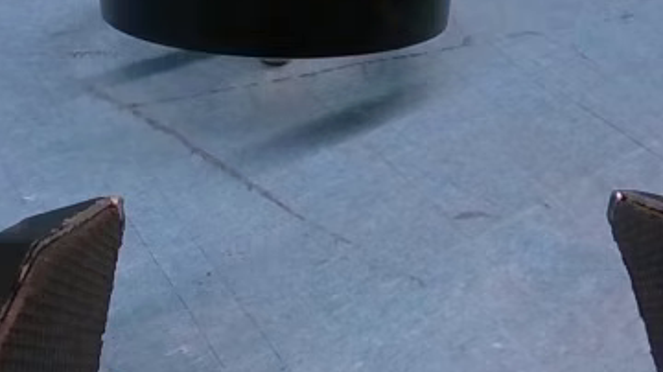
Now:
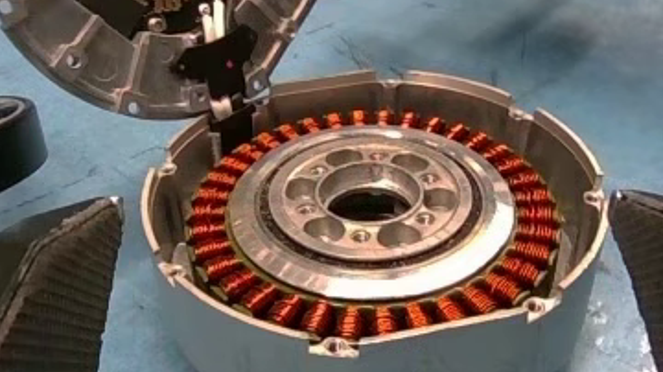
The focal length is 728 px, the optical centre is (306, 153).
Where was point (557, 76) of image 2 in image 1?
out of view
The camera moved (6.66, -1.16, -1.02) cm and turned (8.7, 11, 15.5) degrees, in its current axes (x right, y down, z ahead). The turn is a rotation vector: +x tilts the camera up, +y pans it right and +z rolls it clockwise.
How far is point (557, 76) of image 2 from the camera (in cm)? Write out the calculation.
Match in image 1: out of view, so can't triangulate
Estimated depth ≈ 27.2 cm
